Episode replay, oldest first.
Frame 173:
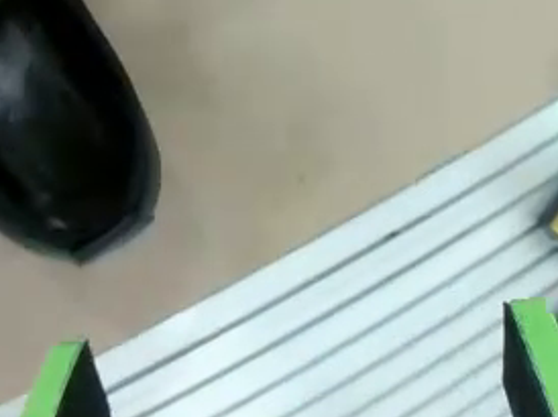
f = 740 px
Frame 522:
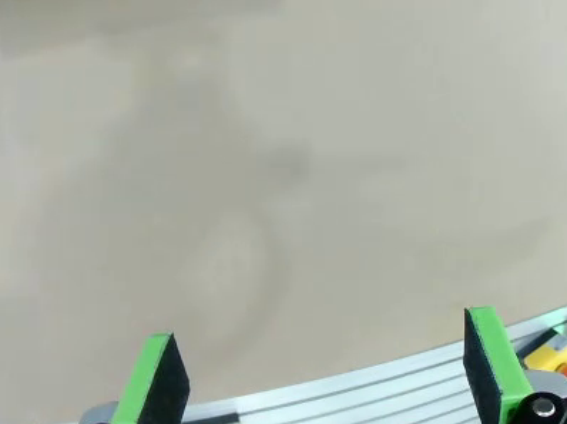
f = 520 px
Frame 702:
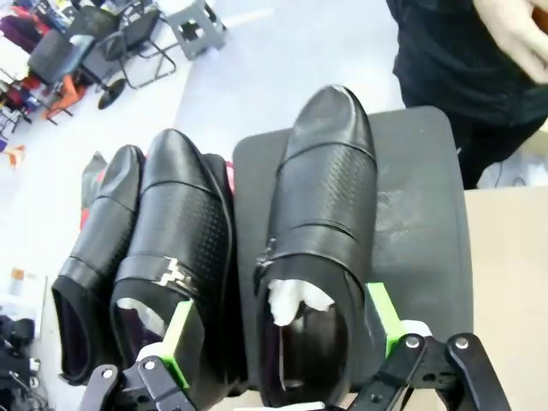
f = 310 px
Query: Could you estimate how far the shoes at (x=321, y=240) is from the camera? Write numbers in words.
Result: Nineteen centimetres.
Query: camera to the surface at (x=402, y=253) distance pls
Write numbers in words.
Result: Twenty-five centimetres.
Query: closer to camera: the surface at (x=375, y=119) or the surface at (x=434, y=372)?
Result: The surface at (x=434, y=372).
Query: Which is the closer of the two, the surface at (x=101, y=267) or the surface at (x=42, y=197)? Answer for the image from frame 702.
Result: The surface at (x=101, y=267).
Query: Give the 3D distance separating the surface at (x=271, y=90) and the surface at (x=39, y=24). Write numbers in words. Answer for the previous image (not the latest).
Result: Nineteen centimetres.
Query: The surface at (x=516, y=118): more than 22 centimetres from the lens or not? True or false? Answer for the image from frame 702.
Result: True.
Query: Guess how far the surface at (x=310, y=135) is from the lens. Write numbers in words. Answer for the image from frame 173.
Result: Thirty-five centimetres.
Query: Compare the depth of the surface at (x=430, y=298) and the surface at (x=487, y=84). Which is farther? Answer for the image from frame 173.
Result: The surface at (x=430, y=298).
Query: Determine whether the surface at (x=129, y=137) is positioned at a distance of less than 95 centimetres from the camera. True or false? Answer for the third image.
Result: False.
